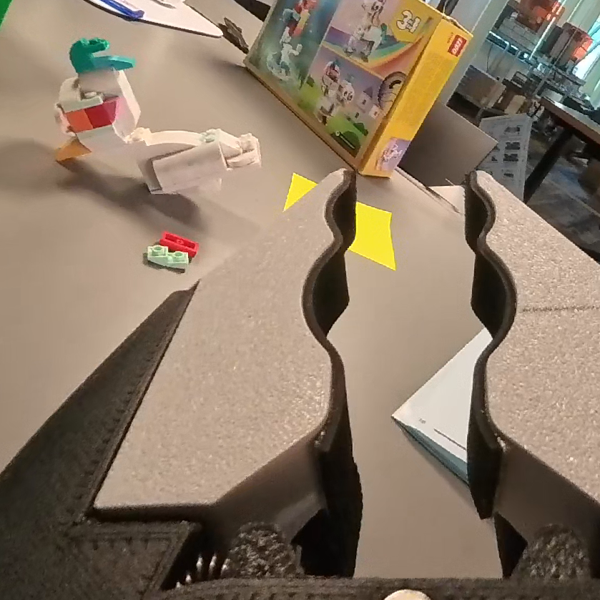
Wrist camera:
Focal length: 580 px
Query: If you stretched a string from the surface at (365,182) straight to the surface at (328,139), how long would it be in cm?
Result: roughly 6 cm
Query: What's the camera depth reading for the surface at (324,523) in cm?
Result: roughly 19 cm
Query: Need depth of the surface at (70,360) from the camera. [cm]
Result: roughly 20 cm
Query: Which is nearest the camera out of the surface at (179,486) and the surface at (168,282)?
Result: the surface at (179,486)
Query: Need depth of the surface at (365,182) from the camera. [cm]
Result: roughly 46 cm
Query: I need to know which of the surface at (159,226) and the surface at (328,139) is farther from the camera.
Result: the surface at (328,139)
Query: Using depth, how far is the surface at (324,523) from the surface at (70,360) in cm?
Result: roughly 9 cm
Query: Could you work out the distance between the surface at (168,282) and the surface at (179,486) in cm?
Result: roughly 19 cm
